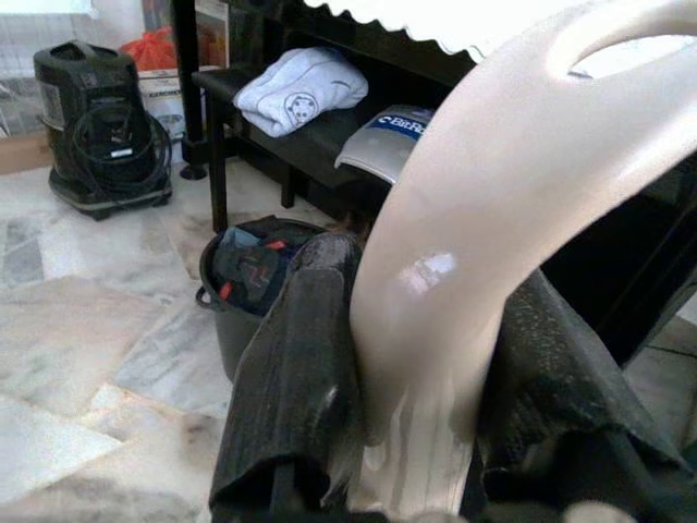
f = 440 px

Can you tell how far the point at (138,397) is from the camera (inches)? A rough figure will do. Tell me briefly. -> Depth: 33 inches.
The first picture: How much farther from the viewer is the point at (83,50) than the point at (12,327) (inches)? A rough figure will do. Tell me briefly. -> 8 inches more distance.
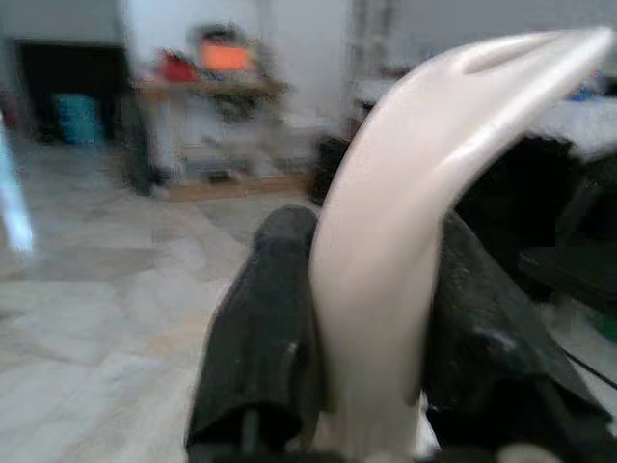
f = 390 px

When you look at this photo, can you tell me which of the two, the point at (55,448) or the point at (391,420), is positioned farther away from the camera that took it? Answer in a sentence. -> That would be the point at (55,448).
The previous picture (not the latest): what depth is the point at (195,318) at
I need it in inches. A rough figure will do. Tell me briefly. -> About 39 inches from the camera.
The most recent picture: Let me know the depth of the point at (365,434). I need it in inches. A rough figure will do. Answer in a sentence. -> It's about 3 inches away.
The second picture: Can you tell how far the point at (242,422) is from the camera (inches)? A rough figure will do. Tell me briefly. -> Around 3 inches.
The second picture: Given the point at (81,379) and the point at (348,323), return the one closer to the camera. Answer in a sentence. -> The point at (348,323) is closer.
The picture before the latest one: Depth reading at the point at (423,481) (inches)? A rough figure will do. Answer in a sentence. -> It's roughly 3 inches from the lens.
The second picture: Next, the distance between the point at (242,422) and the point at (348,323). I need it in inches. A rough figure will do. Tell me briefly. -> 1 inch
